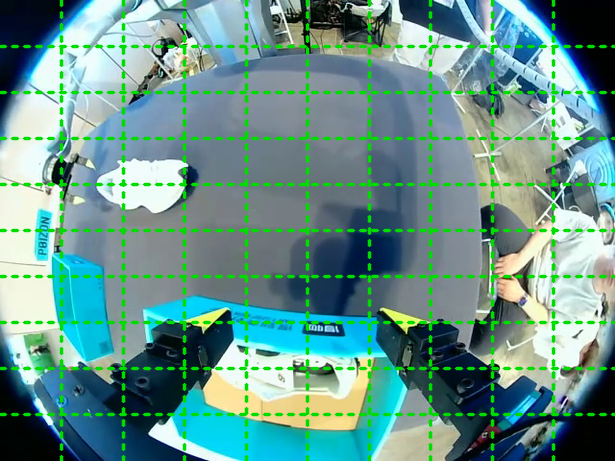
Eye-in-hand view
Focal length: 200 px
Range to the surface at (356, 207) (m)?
Approximately 0.346 meters.
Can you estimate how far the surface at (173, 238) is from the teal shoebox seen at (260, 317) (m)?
Approximately 0.259 meters.
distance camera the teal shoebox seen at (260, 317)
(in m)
Approximately 0.288 meters.
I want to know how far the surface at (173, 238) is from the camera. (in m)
Approximately 0.370 meters.
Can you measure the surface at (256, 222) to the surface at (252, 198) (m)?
Approximately 0.046 meters.
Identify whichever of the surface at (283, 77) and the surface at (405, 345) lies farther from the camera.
The surface at (283, 77).
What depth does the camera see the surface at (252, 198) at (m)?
Approximately 0.363 meters.
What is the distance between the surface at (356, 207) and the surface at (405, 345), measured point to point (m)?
Approximately 0.291 meters.
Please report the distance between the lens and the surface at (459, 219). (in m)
Approximately 0.328 meters.
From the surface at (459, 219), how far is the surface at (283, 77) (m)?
Approximately 0.521 meters.
